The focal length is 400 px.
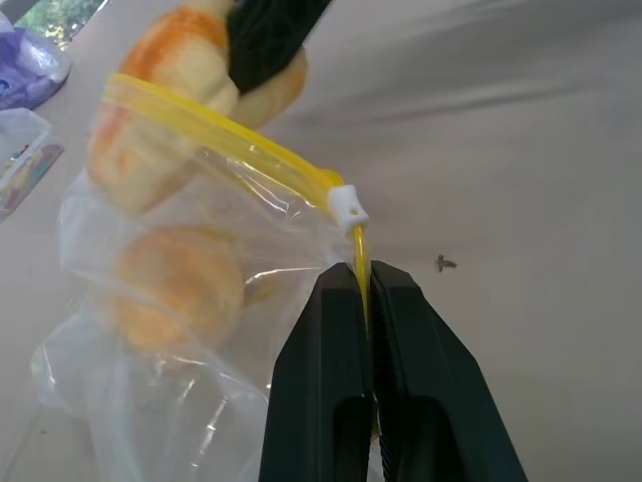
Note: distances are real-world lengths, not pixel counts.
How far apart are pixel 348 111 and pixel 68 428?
21.1cm

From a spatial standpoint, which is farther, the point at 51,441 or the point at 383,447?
the point at 51,441

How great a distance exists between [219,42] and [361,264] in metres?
0.098

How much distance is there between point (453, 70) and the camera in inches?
8.21

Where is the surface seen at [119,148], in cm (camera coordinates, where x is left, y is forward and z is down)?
(6.9, 13.5, -3.3)

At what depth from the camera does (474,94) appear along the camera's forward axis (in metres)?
0.193

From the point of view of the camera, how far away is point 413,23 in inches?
9.58

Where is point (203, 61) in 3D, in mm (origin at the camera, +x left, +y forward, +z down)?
(40, 133, -62)

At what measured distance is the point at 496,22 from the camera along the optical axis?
0.702ft

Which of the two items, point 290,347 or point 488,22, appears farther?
point 488,22

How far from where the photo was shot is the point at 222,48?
13.6 cm

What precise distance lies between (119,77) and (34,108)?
0.458 metres

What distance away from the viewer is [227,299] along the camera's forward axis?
15.9cm

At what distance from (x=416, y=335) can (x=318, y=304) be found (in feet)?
0.062

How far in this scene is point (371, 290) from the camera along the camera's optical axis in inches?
3.37

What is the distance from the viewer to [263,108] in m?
0.156

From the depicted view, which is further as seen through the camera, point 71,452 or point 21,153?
point 21,153

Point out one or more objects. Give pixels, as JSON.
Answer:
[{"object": "crinkly clear plastic bag", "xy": [180, 331]}]
